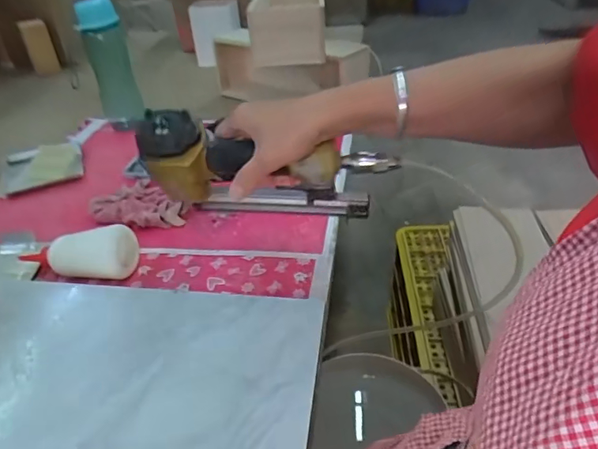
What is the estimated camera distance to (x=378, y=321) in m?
1.388

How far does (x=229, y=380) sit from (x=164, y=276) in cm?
19.4

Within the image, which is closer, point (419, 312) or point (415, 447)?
point (415, 447)

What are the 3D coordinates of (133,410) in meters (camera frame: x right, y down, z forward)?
(-0.146, 0.164, 0.407)

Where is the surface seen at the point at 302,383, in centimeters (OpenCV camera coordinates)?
(0.3, 14.4, 42.0)

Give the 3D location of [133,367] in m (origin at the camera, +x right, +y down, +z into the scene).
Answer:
(-0.159, 0.137, 0.445)

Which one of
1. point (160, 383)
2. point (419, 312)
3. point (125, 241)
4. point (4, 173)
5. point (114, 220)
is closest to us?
point (160, 383)

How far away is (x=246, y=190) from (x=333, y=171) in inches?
3.51

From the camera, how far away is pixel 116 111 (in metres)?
0.997

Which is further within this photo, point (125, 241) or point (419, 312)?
point (419, 312)

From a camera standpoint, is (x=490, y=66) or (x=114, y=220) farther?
(x=114, y=220)

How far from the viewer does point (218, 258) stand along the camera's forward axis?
0.586m

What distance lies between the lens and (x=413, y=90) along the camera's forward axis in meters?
0.407

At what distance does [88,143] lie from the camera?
903mm

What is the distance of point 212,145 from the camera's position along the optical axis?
460mm

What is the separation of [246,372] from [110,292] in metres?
0.202

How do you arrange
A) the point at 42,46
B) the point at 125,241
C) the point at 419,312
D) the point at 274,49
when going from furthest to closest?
the point at 42,46 > the point at 419,312 > the point at 274,49 > the point at 125,241

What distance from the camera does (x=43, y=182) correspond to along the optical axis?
780 mm

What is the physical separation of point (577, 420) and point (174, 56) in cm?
146.2

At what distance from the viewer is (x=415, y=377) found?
834 millimetres

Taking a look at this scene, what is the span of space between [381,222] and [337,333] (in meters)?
0.485

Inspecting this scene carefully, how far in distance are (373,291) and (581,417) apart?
1.297 meters

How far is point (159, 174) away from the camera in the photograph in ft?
1.497
